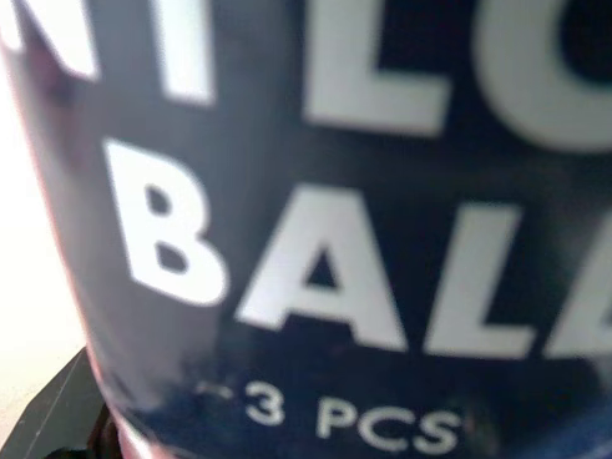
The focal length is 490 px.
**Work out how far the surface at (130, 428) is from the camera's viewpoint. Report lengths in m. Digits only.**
0.058

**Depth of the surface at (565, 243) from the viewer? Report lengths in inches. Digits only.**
1.7

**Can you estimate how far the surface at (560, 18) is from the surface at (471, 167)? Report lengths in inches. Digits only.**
0.5

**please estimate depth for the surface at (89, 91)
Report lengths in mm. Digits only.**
43

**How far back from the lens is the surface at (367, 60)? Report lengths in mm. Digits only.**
37

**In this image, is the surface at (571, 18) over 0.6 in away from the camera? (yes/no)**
yes

